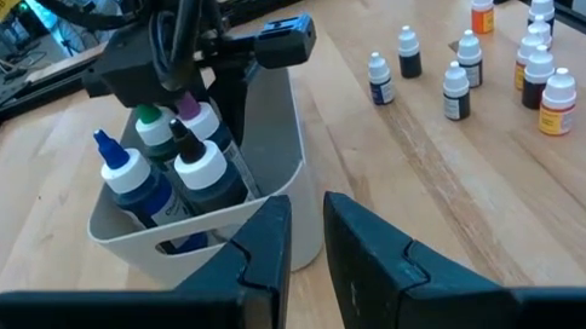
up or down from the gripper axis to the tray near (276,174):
down
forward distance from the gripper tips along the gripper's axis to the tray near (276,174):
21 cm
